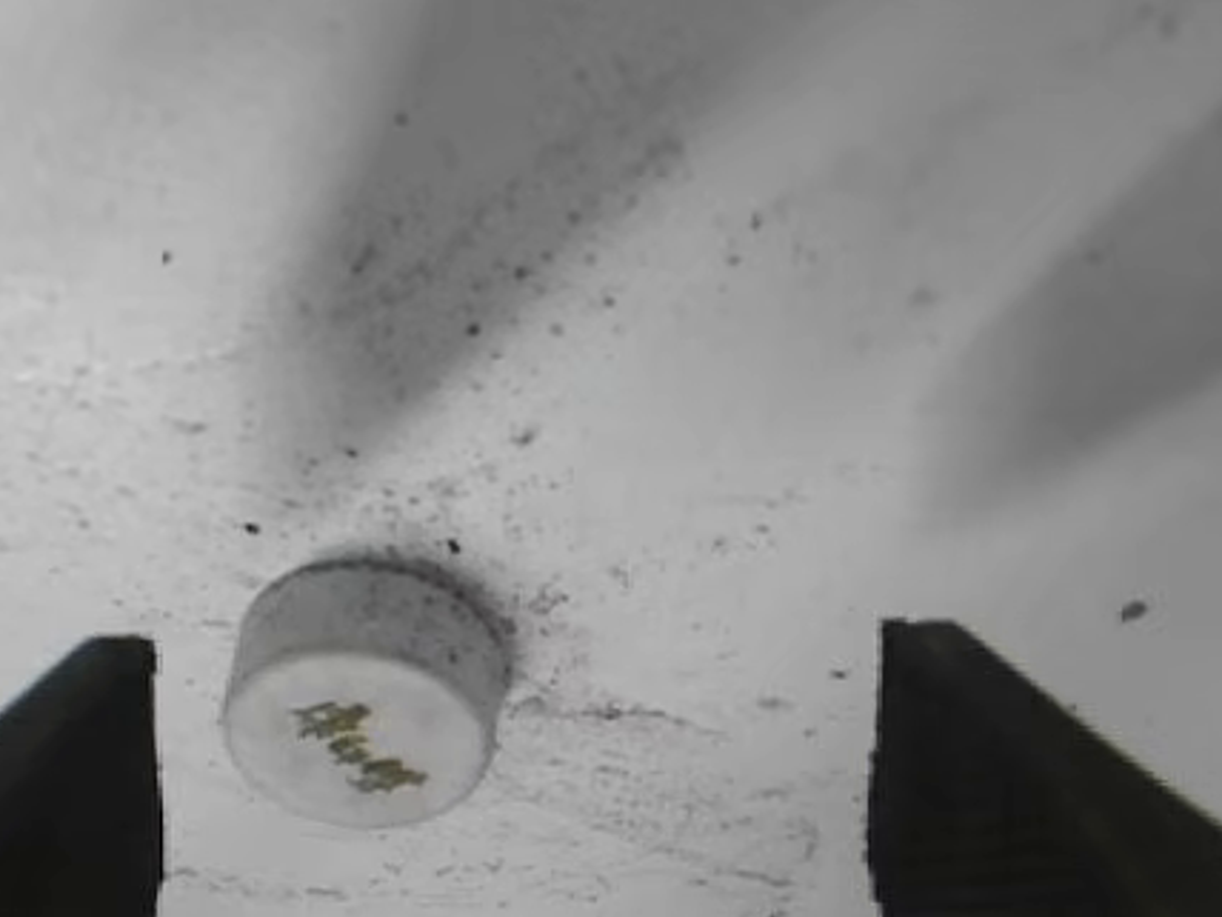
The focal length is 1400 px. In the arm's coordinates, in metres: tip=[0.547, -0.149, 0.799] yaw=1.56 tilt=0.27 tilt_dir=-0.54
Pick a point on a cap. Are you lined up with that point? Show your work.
Cap: pixel (364, 689)
Where the gripper would land: (551, 543)
Offset right in the picture ~ -0.017 m
Offset up in the picture ~ -0.011 m
Picture right, in the arm's axes = (cos(yaw), sin(yaw)) = (cos(1.56), sin(1.56)) = (0.011, 1.000)
Picture up, in the arm's axes = (-sin(yaw), cos(yaw)) = (-1.000, 0.011)
Move = offset right * picture right + offset up * picture up = -0.017 * (0.011, 1.000) + (-0.011) * (-1.000, 0.011) = (0.011, -0.017) m
New position = tip + move = (0.547, -0.149) + (0.011, -0.017) = (0.558, -0.166) m
Length of the move = sqrt(0.011**2 + (-0.017)**2) = 0.02025 m
Lined up (within 0.02 m)? 0.02025 >= 0.02, so no
